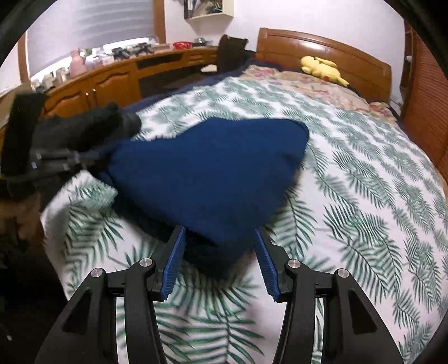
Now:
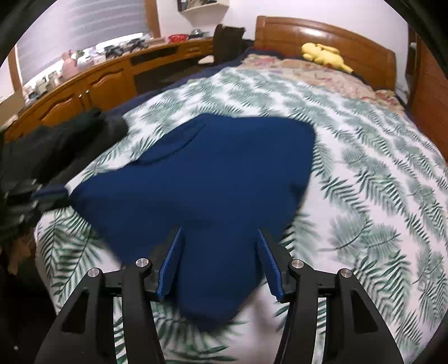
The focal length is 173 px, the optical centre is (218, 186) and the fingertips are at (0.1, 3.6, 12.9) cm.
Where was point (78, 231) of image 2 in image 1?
[95, 211]
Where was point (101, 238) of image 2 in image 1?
[120, 218]
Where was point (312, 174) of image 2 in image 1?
[306, 171]
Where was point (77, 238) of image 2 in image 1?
[94, 217]
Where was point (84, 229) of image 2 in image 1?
[102, 209]
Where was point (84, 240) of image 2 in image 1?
[103, 219]
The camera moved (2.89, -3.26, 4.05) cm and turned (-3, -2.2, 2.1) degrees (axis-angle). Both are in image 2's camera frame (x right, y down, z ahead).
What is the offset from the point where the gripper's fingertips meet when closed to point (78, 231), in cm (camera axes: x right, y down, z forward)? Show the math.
Match in image 1: (95, 211)
Lens distortion: too large to triangulate
Estimated depth ≈ 19.2 cm
Right of the camera ≈ -21.6 cm
Down from the camera ≈ 6.9 cm
From the fingertips = (right, down, depth) − fingertips = (-21.6, 6.9, 19.2) − (0.1, 3.6, 12.9) = (-21.7, 3.3, 6.3) cm
Between the fingers? no
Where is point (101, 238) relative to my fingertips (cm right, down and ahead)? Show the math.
Match in image 1: (120, 218)
Lens distortion: too large to triangulate
Estimated depth ≈ 19.2 cm
Right of the camera ≈ -16.4 cm
Down from the camera ≈ 7.4 cm
From the fingertips = (right, down, depth) − fingertips = (-16.4, 7.4, 19.2) − (0.1, 3.6, 12.9) = (-16.5, 3.8, 6.3) cm
Between the fingers? no
